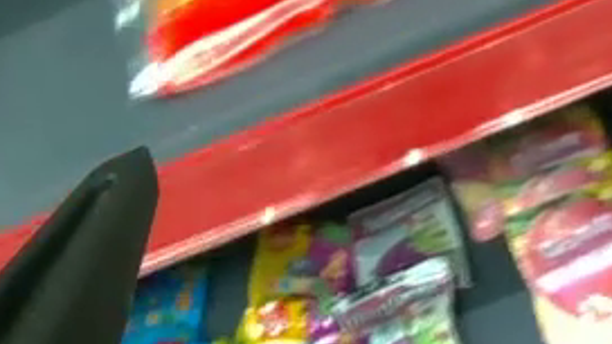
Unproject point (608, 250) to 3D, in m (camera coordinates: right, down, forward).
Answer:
(0.254, 0.066, 0.594)

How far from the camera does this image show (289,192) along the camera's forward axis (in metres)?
0.30

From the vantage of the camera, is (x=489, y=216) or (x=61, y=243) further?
(x=489, y=216)

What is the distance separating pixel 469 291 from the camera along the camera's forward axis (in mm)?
654

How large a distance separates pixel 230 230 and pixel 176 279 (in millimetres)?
454

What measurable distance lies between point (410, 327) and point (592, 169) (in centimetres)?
21.5

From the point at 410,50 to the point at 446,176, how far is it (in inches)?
18.14

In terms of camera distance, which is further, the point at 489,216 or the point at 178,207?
the point at 489,216

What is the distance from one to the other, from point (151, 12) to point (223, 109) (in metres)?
0.06

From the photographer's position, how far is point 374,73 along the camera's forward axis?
28.4 cm

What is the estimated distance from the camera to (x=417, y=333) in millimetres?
627

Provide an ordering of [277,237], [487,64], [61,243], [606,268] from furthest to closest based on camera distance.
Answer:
[277,237] → [606,268] → [487,64] → [61,243]

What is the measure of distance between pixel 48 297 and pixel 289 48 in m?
0.23

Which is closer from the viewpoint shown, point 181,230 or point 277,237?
point 181,230

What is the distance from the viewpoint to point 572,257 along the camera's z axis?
603 millimetres

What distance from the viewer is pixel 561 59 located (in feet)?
0.90

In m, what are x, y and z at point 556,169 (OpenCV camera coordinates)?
(0.230, -0.002, 0.657)

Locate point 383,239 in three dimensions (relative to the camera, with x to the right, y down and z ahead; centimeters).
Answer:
(7.6, 6.6, 70.8)

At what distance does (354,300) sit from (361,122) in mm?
408

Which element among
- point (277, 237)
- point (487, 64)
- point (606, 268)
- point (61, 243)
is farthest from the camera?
point (277, 237)

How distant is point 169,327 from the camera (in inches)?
27.98

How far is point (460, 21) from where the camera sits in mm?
280

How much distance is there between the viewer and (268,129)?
29.2 cm
